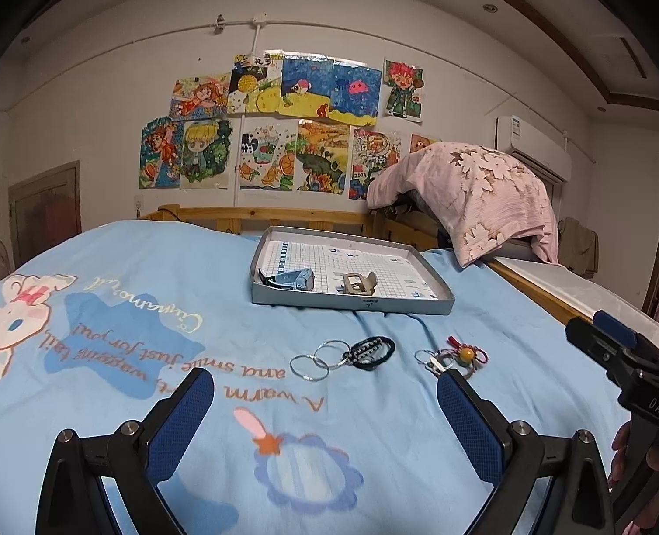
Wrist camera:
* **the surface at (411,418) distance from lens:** 8 inches
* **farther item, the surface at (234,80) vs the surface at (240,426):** the surface at (234,80)
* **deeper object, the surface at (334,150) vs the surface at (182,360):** the surface at (334,150)
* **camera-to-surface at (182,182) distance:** 45 inches
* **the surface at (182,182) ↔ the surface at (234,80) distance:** 23 inches
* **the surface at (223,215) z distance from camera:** 47 inches
